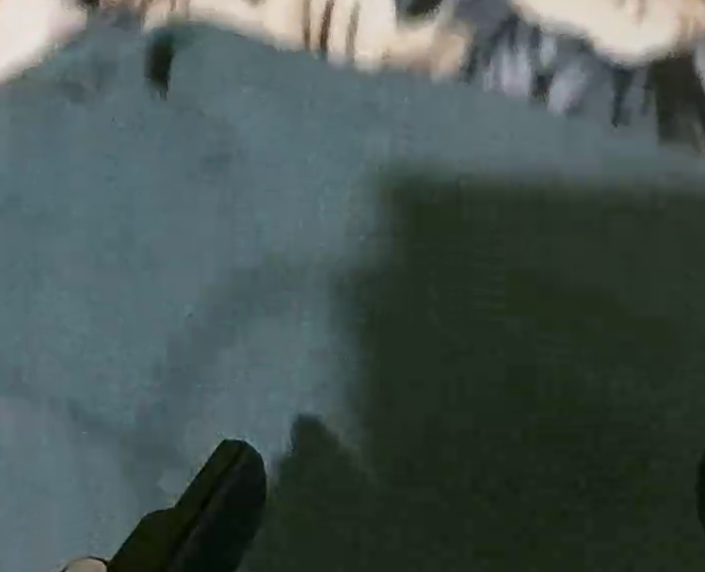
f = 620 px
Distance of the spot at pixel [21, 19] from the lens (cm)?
The spot at pixel [21, 19] sits about 22.4 cm away.
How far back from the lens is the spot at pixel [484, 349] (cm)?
16.6 cm from the camera.
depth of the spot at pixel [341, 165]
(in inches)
Depth: 7.2 in.
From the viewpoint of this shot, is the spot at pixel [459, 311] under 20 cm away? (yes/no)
Yes
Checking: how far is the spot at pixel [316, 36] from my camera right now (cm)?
Approximately 18.8 cm.
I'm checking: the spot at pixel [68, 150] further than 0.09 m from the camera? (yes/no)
Yes
